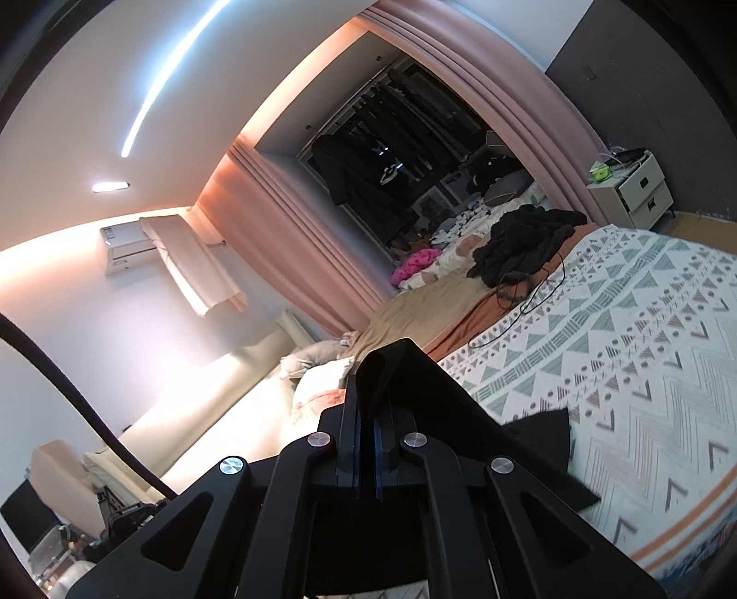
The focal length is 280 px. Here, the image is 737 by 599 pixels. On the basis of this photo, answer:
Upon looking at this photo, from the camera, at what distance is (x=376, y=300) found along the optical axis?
80.20 inches

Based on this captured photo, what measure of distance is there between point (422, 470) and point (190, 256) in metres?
2.053

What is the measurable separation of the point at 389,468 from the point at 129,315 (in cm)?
193.1

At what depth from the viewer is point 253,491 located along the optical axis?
64 mm

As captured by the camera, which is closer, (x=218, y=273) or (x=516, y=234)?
(x=516, y=234)

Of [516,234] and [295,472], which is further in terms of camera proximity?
[516,234]

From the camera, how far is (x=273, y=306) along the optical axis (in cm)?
233.3

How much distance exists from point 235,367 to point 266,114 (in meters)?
1.906

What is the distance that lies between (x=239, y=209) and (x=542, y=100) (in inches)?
94.30

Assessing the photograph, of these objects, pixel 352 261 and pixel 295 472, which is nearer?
pixel 295 472

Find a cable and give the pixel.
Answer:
(530,295)

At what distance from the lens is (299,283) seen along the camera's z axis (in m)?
2.187

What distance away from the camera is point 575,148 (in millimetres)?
1208

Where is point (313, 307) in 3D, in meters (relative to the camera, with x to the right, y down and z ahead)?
(-0.382, -0.047, 2.196)

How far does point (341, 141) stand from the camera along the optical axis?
86.05 inches

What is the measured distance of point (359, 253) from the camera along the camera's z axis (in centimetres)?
215.8

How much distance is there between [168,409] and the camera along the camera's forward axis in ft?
3.851

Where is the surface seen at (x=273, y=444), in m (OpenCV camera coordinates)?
(-0.508, 0.745, 1.460)
